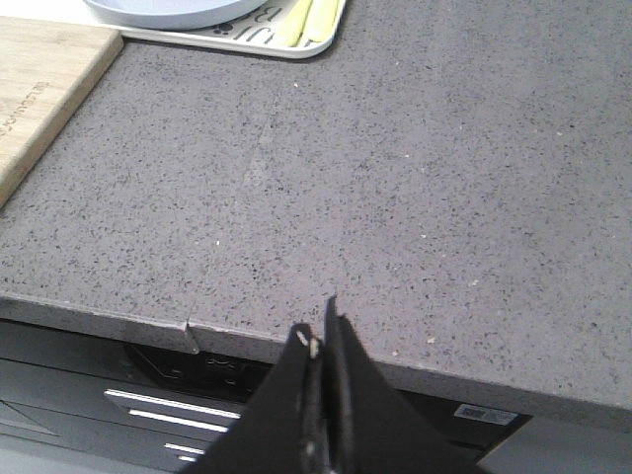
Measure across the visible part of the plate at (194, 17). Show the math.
Real size ~ 13.2 cm
Edges: (98, 15), (242, 15)
Size in the image = 242 - 98 = 144 px
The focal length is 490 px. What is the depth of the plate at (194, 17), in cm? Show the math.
Depth = focal length * real size / size in the image = 490 * 13.2 / 144 = 44.9 cm
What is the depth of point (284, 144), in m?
0.370
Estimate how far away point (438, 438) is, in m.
0.068
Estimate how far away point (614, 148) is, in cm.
36.3
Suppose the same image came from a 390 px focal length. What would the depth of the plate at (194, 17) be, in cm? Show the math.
Depth = focal length * real size / size in the image = 390 * 13.2 / 144 = 35.8 cm
